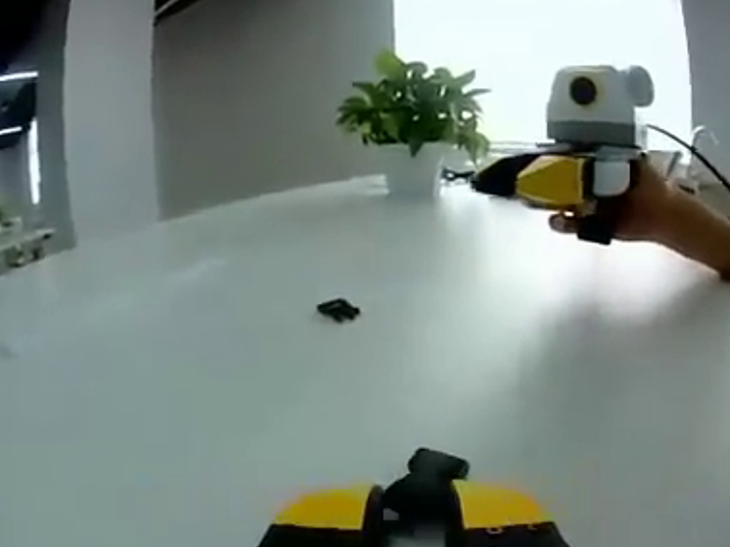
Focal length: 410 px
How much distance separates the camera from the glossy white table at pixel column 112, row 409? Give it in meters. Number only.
0.189
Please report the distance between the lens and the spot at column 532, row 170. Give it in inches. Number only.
8.0
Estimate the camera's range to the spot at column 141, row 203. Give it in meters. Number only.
2.564
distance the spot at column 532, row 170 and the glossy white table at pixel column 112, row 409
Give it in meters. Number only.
0.266
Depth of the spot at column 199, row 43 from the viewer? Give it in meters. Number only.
2.840
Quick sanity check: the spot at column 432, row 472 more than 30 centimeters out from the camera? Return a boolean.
False
